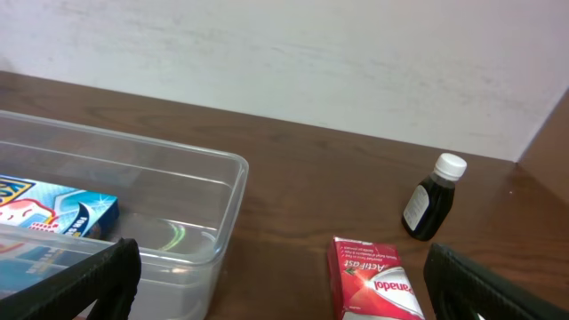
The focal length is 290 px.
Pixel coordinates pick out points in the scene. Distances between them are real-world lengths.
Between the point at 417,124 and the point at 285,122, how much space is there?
0.28 metres

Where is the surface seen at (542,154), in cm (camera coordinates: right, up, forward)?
(53.8, 1.0, 58.9)

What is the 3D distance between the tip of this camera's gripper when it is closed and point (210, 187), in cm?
20.7

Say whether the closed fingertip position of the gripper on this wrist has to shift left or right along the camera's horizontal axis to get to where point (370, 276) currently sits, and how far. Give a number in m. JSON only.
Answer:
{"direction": "right", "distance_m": 0.080}

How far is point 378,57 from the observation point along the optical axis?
54.4cm

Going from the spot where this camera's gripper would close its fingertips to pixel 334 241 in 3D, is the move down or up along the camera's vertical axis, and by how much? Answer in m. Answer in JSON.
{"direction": "down", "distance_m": 0.049}

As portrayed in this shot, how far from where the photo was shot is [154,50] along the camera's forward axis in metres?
0.55

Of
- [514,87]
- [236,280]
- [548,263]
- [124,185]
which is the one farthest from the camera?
[514,87]

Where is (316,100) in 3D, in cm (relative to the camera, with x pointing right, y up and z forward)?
(7.1, 11.8, 58.9)

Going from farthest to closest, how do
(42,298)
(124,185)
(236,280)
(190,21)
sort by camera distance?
(190,21) > (124,185) > (236,280) > (42,298)

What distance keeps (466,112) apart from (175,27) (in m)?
0.60

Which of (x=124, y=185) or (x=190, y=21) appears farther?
(x=190, y=21)

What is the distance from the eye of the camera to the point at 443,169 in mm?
332

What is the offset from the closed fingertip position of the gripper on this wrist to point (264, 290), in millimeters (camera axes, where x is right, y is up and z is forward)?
(-16, -89, 176)

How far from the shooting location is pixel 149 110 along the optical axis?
54.2cm

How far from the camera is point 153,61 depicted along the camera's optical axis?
55.9cm

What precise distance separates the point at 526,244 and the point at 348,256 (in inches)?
12.02

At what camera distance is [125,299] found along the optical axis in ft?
0.29

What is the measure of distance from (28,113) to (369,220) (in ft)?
1.81

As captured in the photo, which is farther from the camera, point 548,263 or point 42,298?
point 548,263

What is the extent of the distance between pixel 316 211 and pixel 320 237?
0.155 ft

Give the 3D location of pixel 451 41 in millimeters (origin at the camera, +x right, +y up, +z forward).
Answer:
(312, 217, 527)

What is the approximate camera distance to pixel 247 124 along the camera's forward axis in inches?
22.20

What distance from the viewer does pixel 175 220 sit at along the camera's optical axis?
1.055 feet

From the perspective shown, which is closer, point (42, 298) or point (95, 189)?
point (42, 298)

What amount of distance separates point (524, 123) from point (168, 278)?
733 mm

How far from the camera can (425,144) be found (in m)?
0.63
